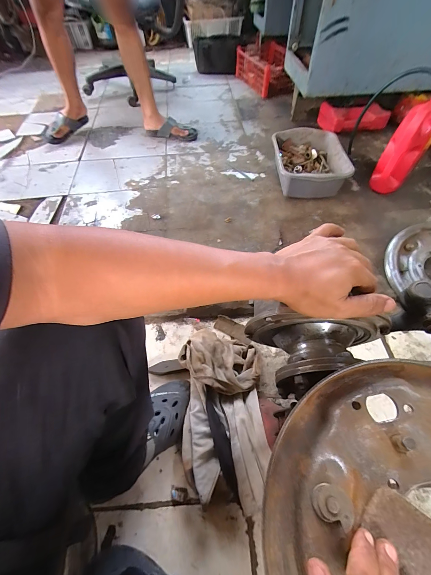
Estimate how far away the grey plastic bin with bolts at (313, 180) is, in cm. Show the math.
Edges: (276, 167), (354, 167)
Physical size ≈ 31.1 cm
Apparent size = 354 − 276 = 78 px
Focal length ≈ 260 px
Distance from the camera = focal length × physical size / apparent size = 260 × 31.1 / 78 = 103.7 cm
